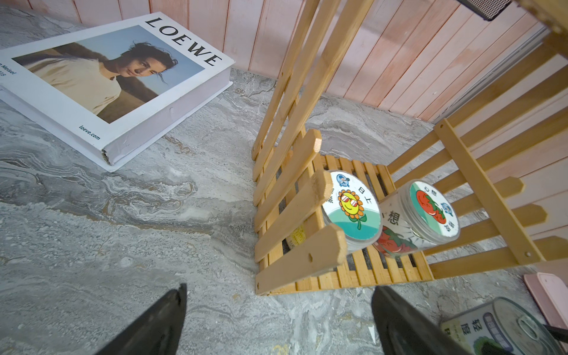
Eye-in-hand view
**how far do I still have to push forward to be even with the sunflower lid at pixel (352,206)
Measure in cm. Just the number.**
11.1

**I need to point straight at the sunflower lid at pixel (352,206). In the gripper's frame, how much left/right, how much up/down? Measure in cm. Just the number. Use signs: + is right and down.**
(7.6, 2.7)

